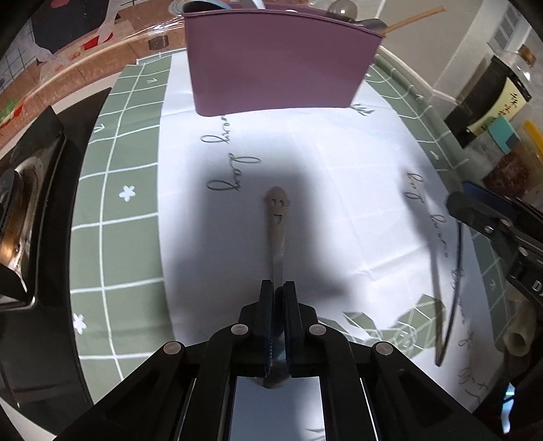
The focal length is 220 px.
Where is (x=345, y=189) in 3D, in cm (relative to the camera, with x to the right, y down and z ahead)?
(6.1, -2.6, 17.0)

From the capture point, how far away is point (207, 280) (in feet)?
0.416

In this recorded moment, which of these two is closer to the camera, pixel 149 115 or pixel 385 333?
pixel 385 333

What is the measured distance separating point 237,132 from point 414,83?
0.979ft

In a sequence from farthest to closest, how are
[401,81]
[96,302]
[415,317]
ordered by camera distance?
1. [401,81]
2. [415,317]
3. [96,302]

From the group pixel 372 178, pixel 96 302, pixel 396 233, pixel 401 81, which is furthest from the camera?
pixel 401 81

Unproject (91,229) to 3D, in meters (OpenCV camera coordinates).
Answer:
(-0.136, 0.005, 0.123)

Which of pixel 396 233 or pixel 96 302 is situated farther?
pixel 396 233

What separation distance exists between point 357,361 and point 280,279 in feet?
0.248

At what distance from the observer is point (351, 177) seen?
177 millimetres

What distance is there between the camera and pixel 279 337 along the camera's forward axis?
0.381 feet

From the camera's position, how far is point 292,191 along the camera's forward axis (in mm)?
162

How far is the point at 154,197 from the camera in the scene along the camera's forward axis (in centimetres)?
14.5

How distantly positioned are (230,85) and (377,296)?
0.679ft

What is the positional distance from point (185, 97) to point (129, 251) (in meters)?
0.173

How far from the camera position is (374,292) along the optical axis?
0.136 metres

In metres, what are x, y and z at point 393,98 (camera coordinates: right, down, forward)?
(0.191, -0.197, 0.265)

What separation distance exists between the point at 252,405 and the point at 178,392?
7.6cm

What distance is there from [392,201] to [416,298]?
0.087m

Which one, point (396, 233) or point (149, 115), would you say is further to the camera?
point (149, 115)

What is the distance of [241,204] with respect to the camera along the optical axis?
6.01 inches

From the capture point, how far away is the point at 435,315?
0.132m

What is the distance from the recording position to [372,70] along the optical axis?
11.74 inches
